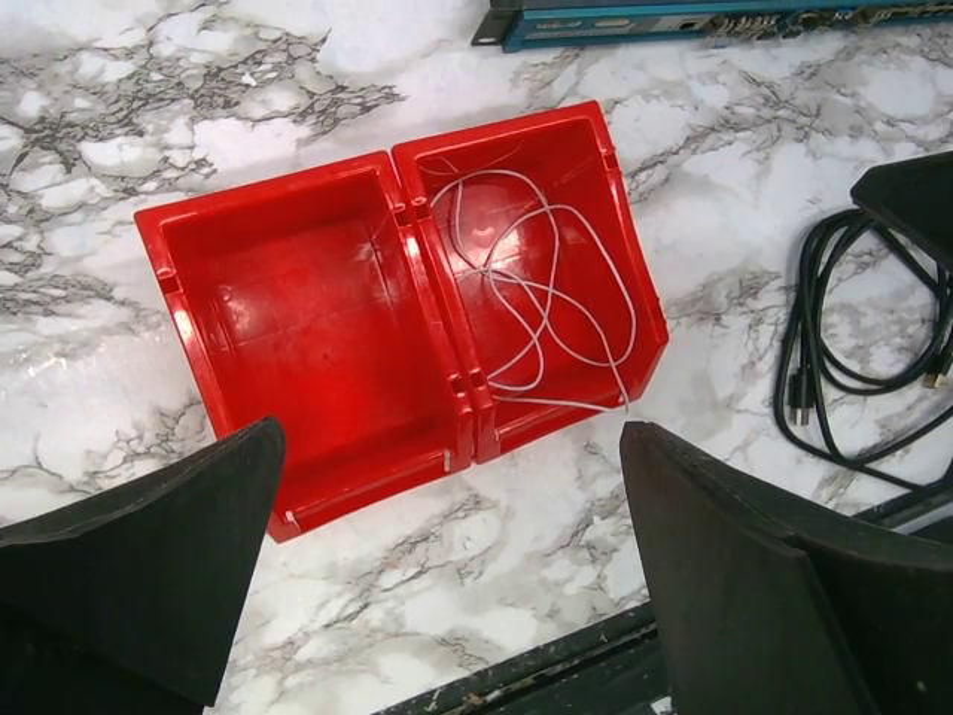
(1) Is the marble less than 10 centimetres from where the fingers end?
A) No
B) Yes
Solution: A
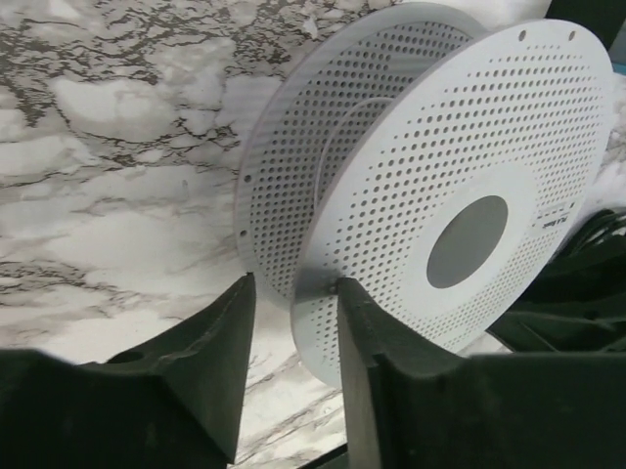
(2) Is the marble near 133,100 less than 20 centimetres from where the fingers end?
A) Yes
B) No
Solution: A
